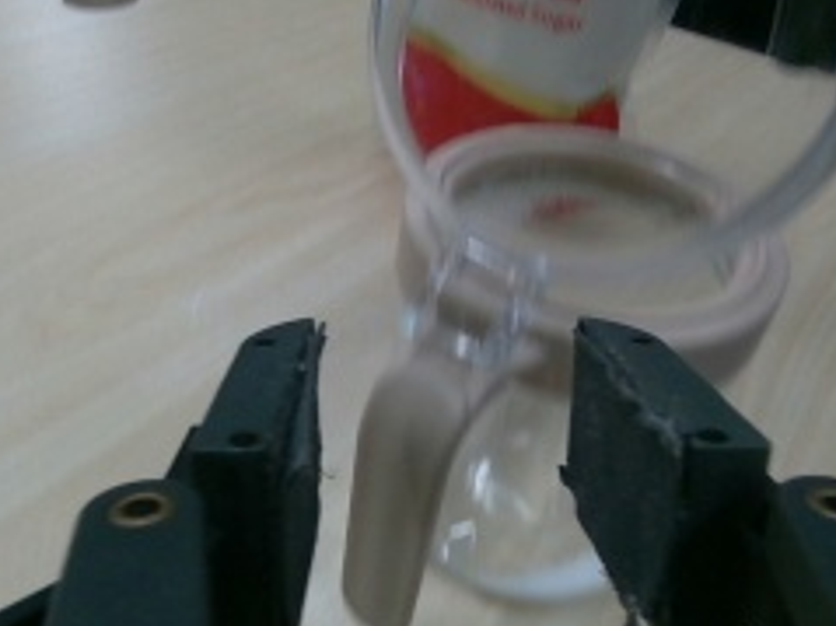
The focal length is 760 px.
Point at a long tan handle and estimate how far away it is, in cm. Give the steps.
Pixel: (421, 403)
Endpoints: (355, 478), (439, 503)
Size in pixels = √((439 − 355)² + (503 − 478)²) = 88 px
True size ≈ 1.5 cm
Depth = focal length × true size ÷ size in pixels = 760 × 1.5 ÷ 88 = 13.0 cm
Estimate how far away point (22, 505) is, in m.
0.204
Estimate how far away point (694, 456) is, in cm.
7.5
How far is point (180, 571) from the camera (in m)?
0.064
